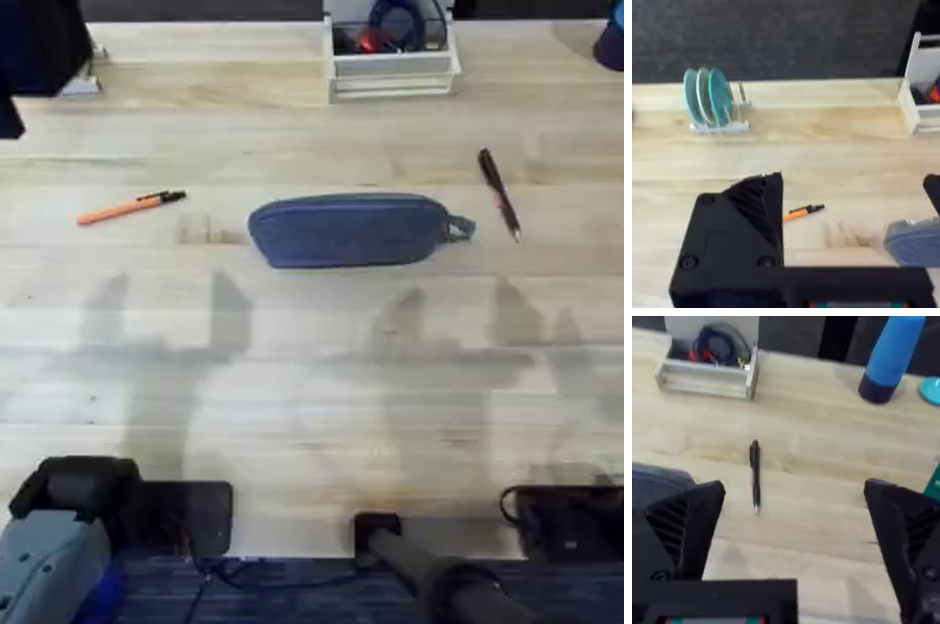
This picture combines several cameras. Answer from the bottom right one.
- straight-line distance the blue bottle at pixel [891, 355] to the black pen at pixel [755, 476] (cm): 32.7
- distant one of the spot at pixel [843, 371], the black pen at pixel [755, 476]: spot at pixel [843, 371]
- camera range to the spot at pixel [813, 450] (cm): 58.1
